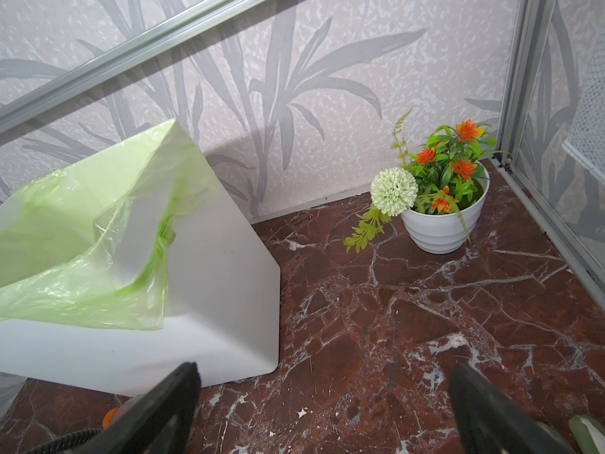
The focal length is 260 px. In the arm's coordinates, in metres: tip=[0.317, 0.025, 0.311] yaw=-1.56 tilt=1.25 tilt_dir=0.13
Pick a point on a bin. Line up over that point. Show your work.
Bin: pixel (222, 294)
Where the gripper would land: (404, 452)
Gap right in the picture ≈ -0.171 m
Gap up in the picture ≈ 0.137 m
Picture right, in the arm's axes = (cos(yaw), sin(yaw)) = (cos(-1.56), sin(-1.56)) = (0.011, -1.000)
Picture up, in the arm's axes = (-sin(yaw), cos(yaw)) = (1.000, 0.011)
Move = gap right × picture right + gap up × picture up = -0.171 × (0.011, -1.000) + 0.137 × (1.000, 0.011) = (0.135, 0.173) m
New position = tip + move = (0.317, 0.025) + (0.135, 0.173) = (0.452, 0.198) m
Length of the move = √(0.135² + 0.173²) = 0.219 m
Lined up already (within 0.02 m)? 0.219 ≥ 0.02, so no
